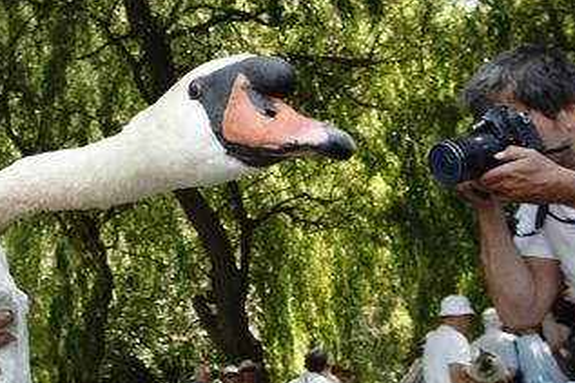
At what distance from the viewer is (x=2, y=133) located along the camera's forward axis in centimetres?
1037

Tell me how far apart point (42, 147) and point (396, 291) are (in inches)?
156

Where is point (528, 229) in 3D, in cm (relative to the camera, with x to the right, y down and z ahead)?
(55, 9, 272)

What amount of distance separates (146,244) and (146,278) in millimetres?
759

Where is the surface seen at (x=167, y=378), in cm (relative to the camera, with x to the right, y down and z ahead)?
(-204, 318, 1998)

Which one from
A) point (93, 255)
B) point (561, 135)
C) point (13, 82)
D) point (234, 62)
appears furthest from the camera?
point (93, 255)

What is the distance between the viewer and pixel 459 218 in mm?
10393

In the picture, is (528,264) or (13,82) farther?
(13,82)

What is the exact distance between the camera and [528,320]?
2.76 m

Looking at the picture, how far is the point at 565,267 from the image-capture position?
2596 mm

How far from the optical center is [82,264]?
1169cm

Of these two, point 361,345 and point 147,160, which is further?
point 361,345

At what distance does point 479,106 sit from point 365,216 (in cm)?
902

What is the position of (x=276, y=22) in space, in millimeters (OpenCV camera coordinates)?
(-87, -1344, 9332)

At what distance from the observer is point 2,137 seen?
1038 centimetres

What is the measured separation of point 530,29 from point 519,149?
286 inches

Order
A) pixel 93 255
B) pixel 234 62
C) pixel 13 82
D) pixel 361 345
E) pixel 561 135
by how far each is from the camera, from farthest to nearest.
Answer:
1. pixel 361 345
2. pixel 93 255
3. pixel 13 82
4. pixel 561 135
5. pixel 234 62

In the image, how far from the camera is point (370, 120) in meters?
10.6

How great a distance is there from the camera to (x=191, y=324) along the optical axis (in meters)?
17.9

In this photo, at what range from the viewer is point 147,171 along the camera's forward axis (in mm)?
1538

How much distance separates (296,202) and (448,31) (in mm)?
2977

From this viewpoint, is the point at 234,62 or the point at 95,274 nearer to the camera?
the point at 234,62

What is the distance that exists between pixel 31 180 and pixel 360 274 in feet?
34.3
